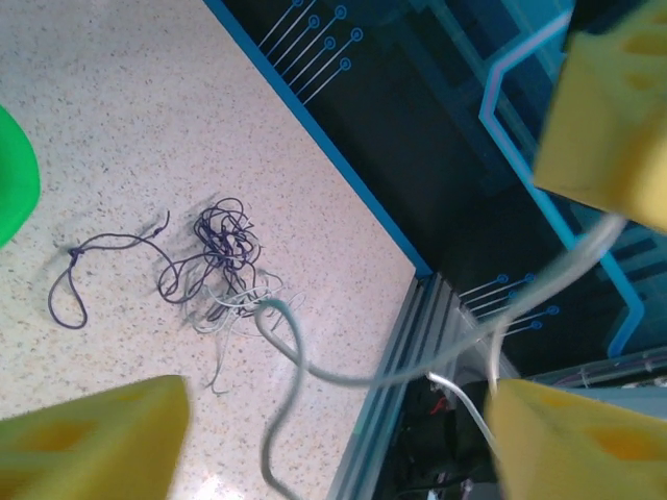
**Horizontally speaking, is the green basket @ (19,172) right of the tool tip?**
No.

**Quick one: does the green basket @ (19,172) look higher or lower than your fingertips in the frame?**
Higher.

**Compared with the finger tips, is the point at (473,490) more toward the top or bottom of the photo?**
Bottom.

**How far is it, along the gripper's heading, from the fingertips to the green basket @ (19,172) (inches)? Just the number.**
5.6

